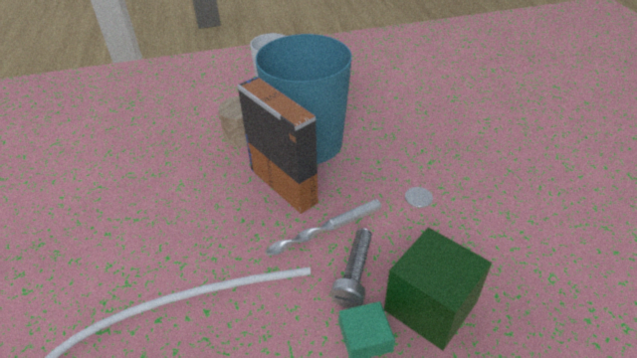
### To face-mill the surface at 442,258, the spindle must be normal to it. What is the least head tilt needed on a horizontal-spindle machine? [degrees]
Approx. 90 degrees

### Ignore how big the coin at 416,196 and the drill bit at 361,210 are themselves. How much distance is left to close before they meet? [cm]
Approx. 2.3 cm

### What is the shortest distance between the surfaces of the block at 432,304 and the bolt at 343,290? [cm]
Approx. 1.3 cm

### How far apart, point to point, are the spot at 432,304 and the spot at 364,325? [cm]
Approx. 4.3 cm

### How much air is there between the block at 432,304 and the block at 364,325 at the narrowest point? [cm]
Approx. 0.5 cm

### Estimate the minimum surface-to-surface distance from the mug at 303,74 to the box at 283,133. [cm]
Approx. 0.5 cm

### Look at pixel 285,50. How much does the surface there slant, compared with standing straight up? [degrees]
Approx. 3 degrees

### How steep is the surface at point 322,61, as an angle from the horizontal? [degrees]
Approx. 86 degrees

